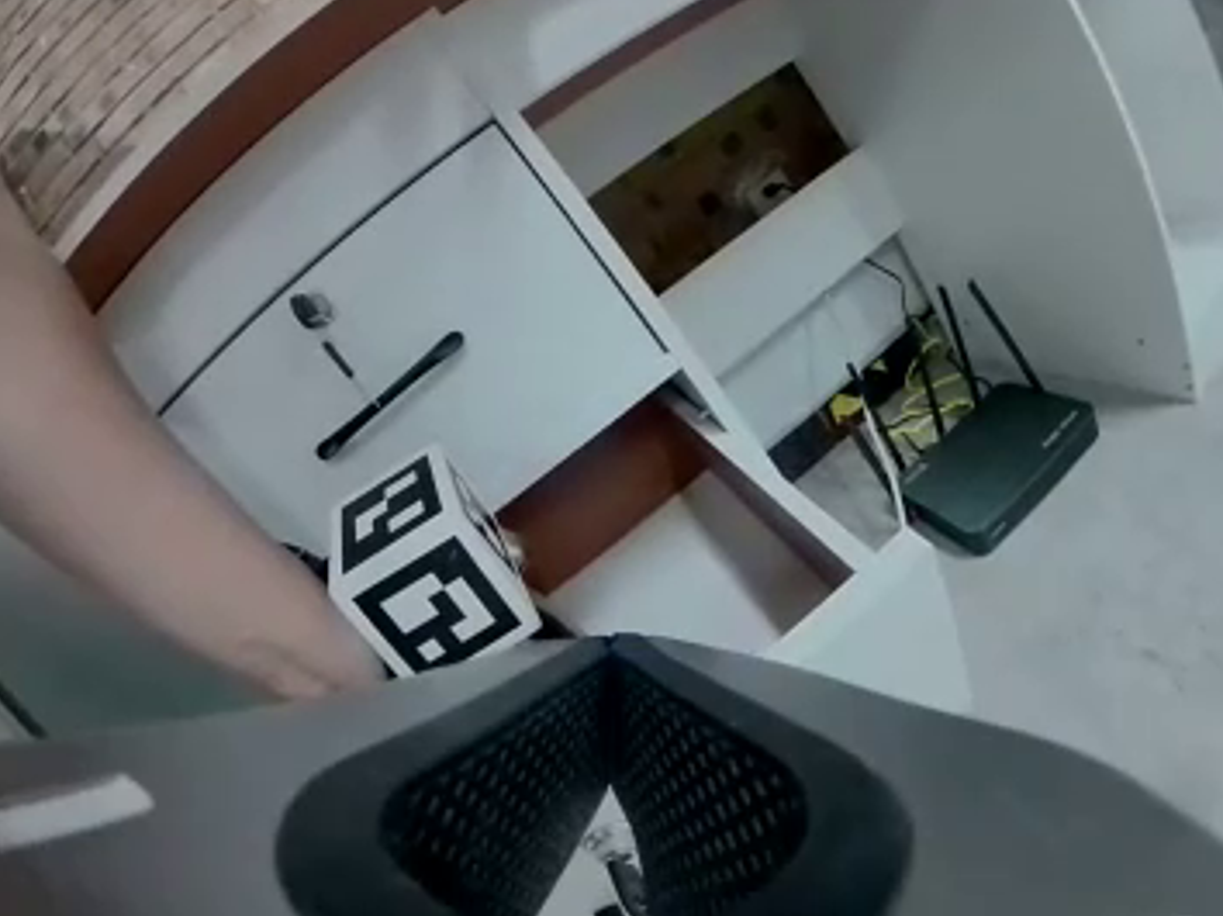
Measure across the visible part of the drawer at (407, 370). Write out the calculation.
True size ~ 18.1 cm
Edge pixels: (320, 260), (508, 499)
Size in pixels = sqrt((508 - 320)**2 + (499 - 260)**2) = 304 px
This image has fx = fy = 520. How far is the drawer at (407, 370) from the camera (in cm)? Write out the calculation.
Depth = focal length * true size / size in pixels = 520 * 18.1 / 304 = 31.0 cm
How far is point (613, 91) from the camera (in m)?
0.718
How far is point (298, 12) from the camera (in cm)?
19.4
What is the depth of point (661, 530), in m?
0.443
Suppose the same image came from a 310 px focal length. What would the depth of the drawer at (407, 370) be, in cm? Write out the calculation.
Depth = focal length * true size / size in pixels = 310 * 18.1 / 304 = 18.5 cm
